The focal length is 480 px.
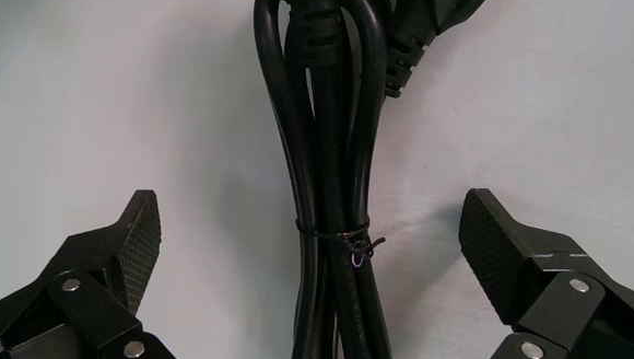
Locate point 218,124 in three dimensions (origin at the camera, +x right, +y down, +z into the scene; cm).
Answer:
(-3.7, -2.1, 17.5)

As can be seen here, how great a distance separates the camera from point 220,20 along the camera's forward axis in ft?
0.533

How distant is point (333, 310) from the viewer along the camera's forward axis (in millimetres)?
151

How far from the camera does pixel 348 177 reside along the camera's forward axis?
0.457 feet

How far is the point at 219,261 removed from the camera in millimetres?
194

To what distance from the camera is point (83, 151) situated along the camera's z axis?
0.192 meters

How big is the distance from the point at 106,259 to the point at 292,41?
0.243ft

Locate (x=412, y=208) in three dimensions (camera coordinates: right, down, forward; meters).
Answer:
(0.033, 0.010, 0.169)

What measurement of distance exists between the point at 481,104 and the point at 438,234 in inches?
1.85

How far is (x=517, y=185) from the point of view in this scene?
159 millimetres

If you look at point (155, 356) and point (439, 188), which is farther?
point (439, 188)

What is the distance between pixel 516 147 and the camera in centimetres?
15.6

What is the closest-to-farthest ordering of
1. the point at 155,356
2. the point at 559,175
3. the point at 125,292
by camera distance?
the point at 155,356
the point at 125,292
the point at 559,175

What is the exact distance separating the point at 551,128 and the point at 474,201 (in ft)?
0.108

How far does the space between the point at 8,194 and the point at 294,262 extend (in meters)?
0.138

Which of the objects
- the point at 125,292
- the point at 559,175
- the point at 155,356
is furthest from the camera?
the point at 559,175

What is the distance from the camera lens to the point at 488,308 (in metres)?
0.174

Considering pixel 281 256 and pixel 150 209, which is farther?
pixel 281 256

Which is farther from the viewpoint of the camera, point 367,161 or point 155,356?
point 367,161

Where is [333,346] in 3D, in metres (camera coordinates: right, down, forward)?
(0.005, 0.054, 0.154)

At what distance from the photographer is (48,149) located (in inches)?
7.70

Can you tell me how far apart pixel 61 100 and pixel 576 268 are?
18.8 cm

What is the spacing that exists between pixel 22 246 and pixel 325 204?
164 mm
